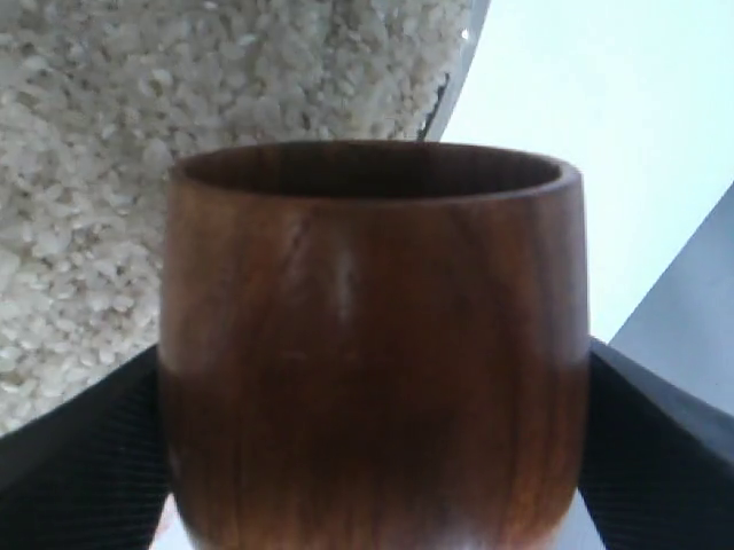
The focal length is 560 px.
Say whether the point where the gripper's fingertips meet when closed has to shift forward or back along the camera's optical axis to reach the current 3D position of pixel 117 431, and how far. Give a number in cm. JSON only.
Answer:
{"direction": "back", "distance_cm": 3.5}

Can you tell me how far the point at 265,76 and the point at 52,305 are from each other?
0.066 meters

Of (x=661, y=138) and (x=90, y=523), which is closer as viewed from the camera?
(x=90, y=523)

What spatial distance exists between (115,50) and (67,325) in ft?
0.193

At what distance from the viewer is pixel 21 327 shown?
4.63 inches

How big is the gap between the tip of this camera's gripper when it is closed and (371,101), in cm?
7.3

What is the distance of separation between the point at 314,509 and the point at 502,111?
19.0 centimetres

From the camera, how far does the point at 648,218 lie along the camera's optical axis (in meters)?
0.345

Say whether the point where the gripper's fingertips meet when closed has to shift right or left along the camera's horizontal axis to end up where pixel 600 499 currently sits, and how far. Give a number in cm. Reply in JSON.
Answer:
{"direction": "right", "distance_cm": 3.8}

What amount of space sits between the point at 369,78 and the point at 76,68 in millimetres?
63

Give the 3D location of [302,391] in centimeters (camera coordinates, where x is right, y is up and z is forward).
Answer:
(-0.8, -1.7, 7.0)

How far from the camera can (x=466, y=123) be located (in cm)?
21.0

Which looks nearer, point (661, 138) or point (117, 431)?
point (117, 431)

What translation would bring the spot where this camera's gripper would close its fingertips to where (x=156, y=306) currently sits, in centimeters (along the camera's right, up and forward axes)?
(-5.0, 2.1, 1.2)

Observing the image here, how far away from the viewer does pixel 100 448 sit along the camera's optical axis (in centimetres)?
8.1

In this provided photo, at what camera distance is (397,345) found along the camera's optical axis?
0.068 meters

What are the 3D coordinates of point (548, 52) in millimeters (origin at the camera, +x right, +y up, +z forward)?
(70, 76, 217)

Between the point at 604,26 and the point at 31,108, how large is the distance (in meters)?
0.211

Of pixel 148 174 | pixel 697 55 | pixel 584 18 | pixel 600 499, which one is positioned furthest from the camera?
pixel 697 55

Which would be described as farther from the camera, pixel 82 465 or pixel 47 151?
pixel 47 151

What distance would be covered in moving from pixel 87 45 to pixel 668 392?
0.365 feet

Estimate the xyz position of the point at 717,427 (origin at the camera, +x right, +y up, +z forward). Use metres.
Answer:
(0.047, -0.023, 0.076)

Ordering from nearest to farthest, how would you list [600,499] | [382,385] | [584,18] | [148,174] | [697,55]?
1. [382,385]
2. [600,499]
3. [148,174]
4. [584,18]
5. [697,55]

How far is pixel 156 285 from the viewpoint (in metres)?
0.130

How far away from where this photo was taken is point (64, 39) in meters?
0.099

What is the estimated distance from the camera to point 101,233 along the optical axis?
0.121 m

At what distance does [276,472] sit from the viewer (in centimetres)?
6.7
